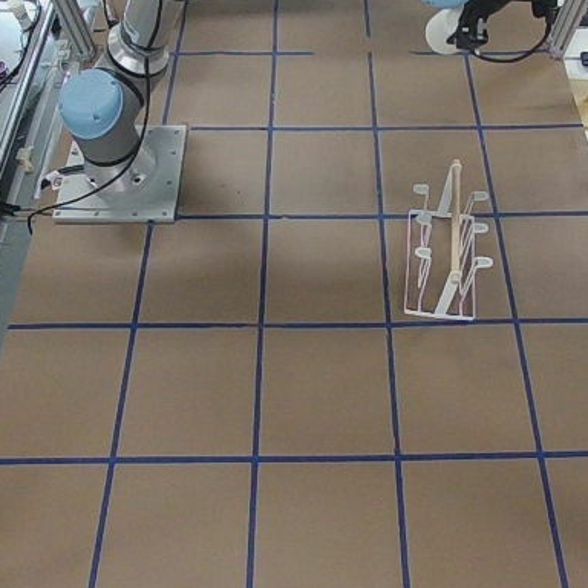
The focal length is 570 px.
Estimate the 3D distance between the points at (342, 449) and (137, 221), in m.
0.617
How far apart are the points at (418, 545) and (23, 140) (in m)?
2.138
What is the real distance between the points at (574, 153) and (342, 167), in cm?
52.0
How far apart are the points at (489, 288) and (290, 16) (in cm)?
89.5
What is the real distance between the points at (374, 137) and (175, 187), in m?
0.457
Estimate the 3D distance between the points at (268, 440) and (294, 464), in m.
0.060
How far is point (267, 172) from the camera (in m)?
1.237
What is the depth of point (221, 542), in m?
0.887
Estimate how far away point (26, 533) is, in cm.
89.0
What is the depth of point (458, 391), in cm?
100.0
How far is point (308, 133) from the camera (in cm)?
129.5
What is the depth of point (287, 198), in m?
1.202
